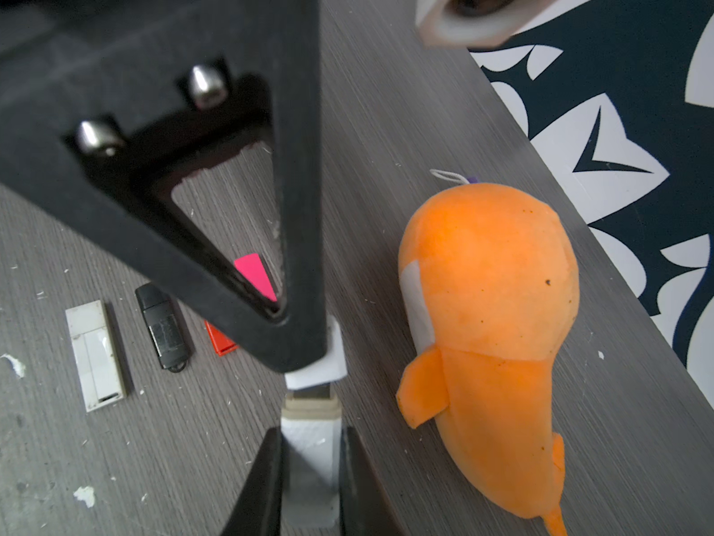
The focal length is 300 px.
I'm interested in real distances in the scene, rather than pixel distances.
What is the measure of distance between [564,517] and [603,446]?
0.076 m

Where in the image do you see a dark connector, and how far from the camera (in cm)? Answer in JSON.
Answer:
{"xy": [309, 393], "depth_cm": 8.9}

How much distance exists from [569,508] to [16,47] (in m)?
0.363

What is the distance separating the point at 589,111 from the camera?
39.1cm

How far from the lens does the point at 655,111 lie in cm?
35.6

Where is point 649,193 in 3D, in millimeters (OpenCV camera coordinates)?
(314, -75, 379)

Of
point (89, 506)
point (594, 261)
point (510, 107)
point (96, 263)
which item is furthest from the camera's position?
point (510, 107)

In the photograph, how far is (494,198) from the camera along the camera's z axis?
19.8 cm

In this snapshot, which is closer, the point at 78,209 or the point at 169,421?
the point at 78,209

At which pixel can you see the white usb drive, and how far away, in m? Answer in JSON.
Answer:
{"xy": [311, 424], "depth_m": 0.086}

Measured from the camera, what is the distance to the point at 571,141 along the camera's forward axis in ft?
1.351

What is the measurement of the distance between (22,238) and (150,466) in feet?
0.497

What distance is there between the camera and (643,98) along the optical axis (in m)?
0.359

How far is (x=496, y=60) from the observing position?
0.441m

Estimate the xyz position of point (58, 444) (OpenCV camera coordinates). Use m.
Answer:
(-0.156, 0.087, 0.135)

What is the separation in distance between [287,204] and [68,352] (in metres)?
0.182

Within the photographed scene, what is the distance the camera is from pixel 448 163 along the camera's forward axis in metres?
0.345

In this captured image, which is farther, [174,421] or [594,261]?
[594,261]

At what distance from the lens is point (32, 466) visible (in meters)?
0.128
